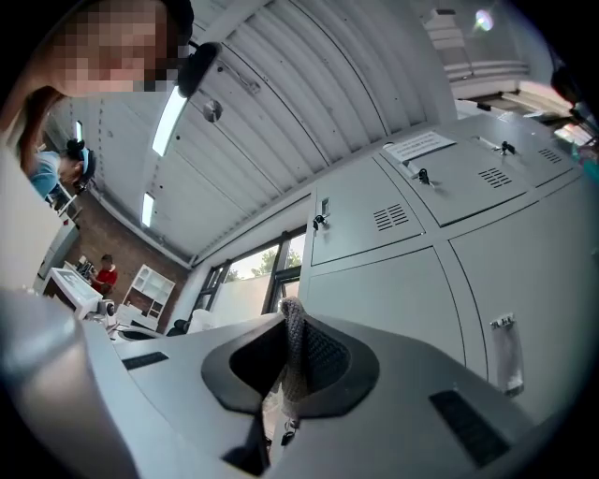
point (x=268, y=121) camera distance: 122 centimetres.
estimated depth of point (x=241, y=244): 246 centimetres.
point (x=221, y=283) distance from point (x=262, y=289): 141 centimetres.
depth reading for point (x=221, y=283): 254 centimetres.
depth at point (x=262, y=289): 166 centimetres.
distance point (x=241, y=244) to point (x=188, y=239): 182 centimetres.
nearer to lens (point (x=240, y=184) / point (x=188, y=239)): Point (x=240, y=184).
